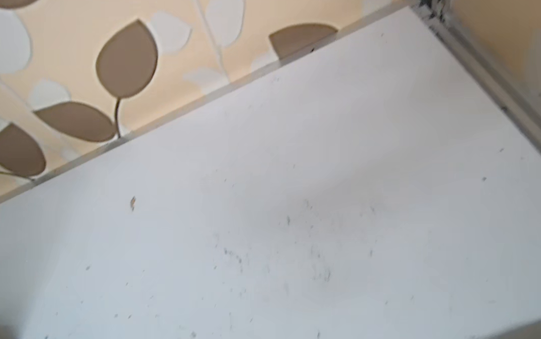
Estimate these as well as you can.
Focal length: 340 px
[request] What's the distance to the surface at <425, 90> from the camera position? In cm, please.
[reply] 39.9 cm
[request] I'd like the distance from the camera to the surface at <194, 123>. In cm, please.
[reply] 49.3 cm
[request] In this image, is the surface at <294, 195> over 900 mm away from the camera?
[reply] no
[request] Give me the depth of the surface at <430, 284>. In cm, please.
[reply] 29.5 cm
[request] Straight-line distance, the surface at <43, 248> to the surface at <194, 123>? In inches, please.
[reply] 10.1 in
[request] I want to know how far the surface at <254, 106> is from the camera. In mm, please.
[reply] 474 mm
